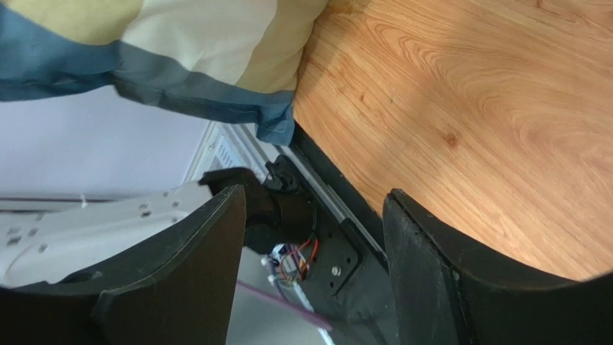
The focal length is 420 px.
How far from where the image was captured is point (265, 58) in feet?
1.659

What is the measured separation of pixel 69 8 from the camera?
0.392 m

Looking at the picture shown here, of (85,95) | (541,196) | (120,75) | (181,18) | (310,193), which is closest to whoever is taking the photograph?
(541,196)

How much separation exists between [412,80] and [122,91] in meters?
0.344

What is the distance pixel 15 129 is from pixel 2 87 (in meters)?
0.197

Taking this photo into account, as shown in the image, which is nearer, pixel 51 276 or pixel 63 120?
pixel 51 276

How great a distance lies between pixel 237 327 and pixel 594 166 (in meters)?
0.526

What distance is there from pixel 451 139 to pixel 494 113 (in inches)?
1.87

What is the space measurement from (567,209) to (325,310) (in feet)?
0.970

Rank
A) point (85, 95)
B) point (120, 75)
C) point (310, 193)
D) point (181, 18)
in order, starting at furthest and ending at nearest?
point (85, 95) > point (310, 193) > point (120, 75) > point (181, 18)

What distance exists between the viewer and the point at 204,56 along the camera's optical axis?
1.547 feet

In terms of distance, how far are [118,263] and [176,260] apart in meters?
0.011

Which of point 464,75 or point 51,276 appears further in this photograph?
point 464,75

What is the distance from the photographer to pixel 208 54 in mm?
471

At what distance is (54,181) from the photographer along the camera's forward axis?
2.246ft

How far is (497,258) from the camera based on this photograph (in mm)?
86

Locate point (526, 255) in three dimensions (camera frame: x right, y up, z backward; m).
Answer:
(0.185, -0.069, -0.350)

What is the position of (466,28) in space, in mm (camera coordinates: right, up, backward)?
(158, 142, -402)

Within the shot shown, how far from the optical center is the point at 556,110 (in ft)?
1.109

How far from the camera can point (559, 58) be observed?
0.338 m

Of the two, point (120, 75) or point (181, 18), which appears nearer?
point (181, 18)

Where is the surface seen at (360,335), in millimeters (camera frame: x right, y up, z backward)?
(60, -180, -474)

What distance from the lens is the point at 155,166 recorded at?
76.3 centimetres
